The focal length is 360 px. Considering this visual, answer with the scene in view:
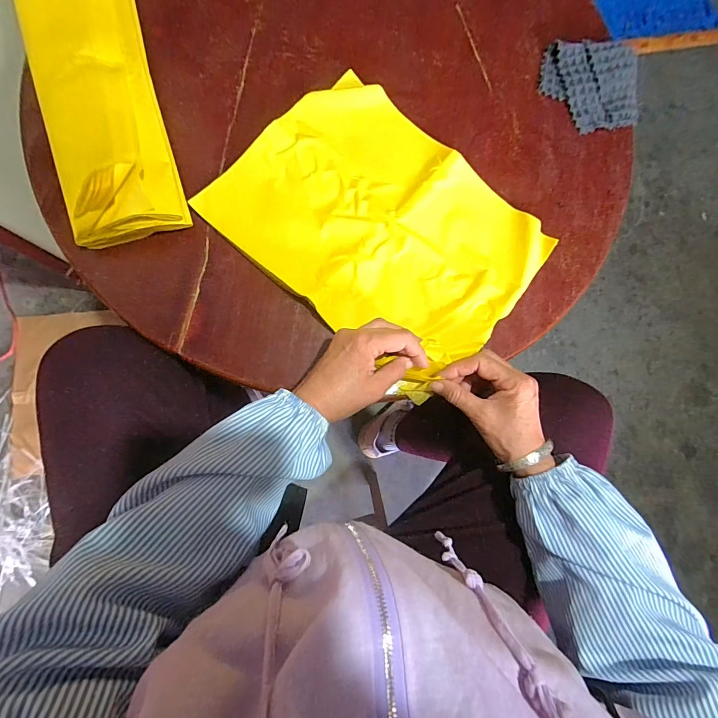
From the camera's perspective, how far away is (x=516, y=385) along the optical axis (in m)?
0.351

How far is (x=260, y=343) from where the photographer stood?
396 millimetres

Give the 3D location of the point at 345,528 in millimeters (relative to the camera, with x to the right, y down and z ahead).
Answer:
(-10, 117, 249)

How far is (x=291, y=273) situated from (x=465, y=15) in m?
0.434

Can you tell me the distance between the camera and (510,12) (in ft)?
1.602

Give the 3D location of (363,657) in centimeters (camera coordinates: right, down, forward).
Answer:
(0.2, 14.4, 17.4)

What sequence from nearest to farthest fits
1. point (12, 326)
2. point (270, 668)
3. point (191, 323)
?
point (270, 668), point (191, 323), point (12, 326)

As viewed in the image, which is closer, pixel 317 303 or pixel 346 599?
pixel 346 599

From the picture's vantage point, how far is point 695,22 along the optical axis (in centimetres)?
79.5

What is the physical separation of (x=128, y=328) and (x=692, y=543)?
1381 mm

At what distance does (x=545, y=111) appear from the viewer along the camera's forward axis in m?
0.470

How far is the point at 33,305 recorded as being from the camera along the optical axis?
0.849m

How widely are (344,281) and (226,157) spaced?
7.98 inches

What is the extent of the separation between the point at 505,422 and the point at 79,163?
48.8 centimetres

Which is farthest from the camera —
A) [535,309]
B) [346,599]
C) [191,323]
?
[535,309]

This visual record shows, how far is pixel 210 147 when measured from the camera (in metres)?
0.416

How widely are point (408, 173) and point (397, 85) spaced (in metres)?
0.126

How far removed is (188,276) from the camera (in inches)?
15.49

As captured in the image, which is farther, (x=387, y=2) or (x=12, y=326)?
(x=12, y=326)

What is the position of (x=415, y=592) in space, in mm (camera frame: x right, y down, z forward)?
(31, 127, 196)

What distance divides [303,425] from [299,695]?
181 mm

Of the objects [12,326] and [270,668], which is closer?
[270,668]

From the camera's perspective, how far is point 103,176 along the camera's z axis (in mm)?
342
